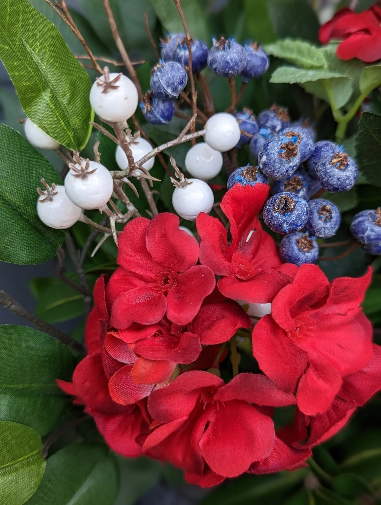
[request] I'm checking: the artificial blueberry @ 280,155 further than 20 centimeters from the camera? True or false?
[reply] False.
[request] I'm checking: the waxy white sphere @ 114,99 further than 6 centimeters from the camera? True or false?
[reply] True.
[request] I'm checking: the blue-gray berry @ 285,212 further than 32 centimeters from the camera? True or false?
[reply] False.
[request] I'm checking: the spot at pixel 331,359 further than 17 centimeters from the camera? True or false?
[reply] False.
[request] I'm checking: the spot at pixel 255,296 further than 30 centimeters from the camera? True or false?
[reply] False.
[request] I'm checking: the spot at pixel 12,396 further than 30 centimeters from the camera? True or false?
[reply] False.
